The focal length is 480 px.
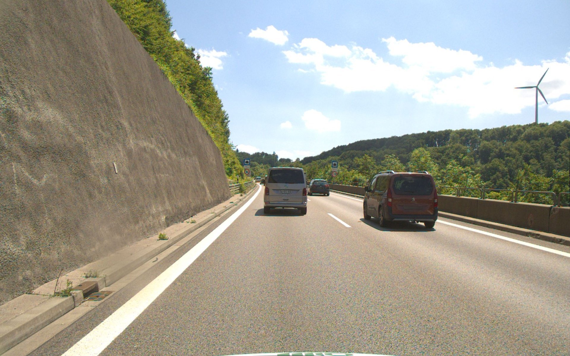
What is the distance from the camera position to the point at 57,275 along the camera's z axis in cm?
635

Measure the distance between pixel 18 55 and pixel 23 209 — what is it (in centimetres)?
231

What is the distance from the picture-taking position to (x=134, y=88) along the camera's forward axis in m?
13.1

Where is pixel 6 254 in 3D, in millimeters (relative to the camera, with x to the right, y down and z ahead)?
(-3195, 851, 5411)

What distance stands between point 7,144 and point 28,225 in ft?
3.29

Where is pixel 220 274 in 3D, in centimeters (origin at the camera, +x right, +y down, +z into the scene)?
(-108, 148, 748)

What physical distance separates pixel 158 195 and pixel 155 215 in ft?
3.17

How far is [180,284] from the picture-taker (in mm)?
6757

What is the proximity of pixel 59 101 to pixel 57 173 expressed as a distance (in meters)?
1.44

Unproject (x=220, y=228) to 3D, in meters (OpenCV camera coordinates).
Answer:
(-2.04, 1.50, 14.17)

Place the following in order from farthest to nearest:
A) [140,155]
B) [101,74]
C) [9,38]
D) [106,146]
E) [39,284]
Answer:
1. [140,155]
2. [101,74]
3. [106,146]
4. [9,38]
5. [39,284]

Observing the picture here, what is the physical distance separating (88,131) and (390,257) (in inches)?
244

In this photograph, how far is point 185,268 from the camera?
799 centimetres

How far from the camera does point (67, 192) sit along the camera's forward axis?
23.9 ft

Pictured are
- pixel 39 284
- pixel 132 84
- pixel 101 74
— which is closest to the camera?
pixel 39 284

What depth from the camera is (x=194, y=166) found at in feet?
64.7

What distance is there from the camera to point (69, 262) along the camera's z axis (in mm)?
6799

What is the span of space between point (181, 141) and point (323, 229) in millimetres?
6794

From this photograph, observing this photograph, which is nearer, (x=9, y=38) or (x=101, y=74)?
(x=9, y=38)

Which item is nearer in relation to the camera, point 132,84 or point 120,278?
point 120,278

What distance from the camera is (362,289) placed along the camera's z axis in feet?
22.0

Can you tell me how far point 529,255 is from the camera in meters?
10.0

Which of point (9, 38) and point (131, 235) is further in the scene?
point (131, 235)
